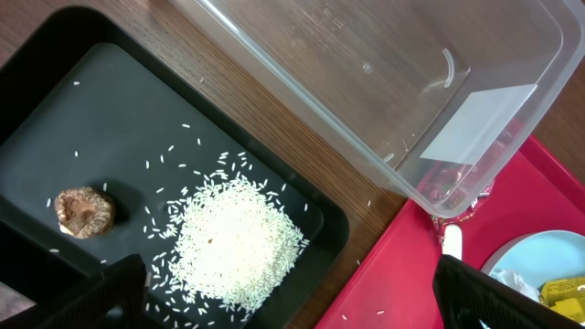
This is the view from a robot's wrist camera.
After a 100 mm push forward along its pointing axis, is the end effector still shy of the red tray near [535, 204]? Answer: yep
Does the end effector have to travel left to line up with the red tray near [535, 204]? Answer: nope
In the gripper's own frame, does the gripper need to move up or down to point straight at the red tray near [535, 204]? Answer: down
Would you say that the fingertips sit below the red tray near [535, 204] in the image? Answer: yep
